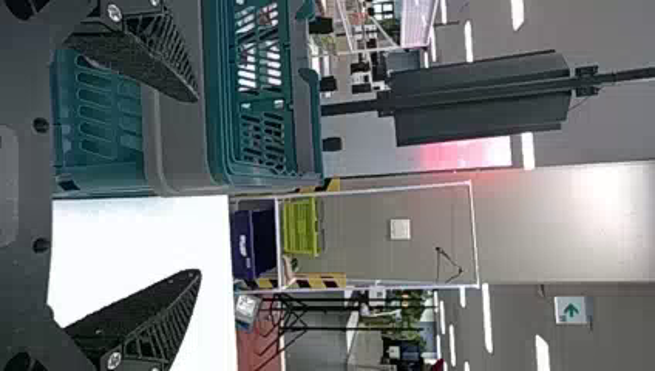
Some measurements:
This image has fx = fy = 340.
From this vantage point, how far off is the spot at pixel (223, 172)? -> Somewhere near 0.217 m.
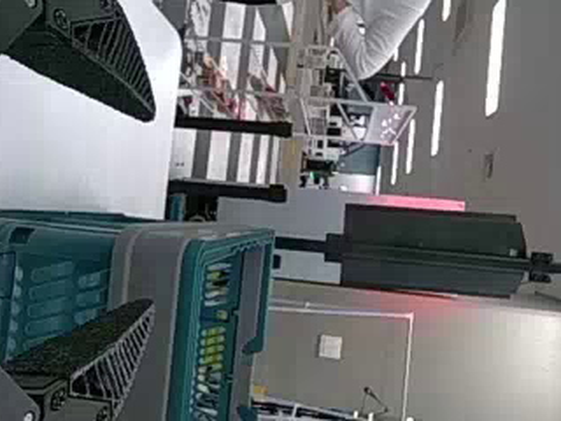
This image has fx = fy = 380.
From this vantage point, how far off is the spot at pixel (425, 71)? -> Somewhere near 6.545 m.
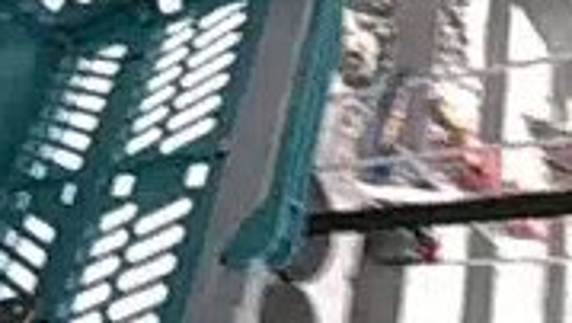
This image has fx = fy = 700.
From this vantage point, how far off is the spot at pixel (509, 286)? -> Somewhere near 2.918 m.
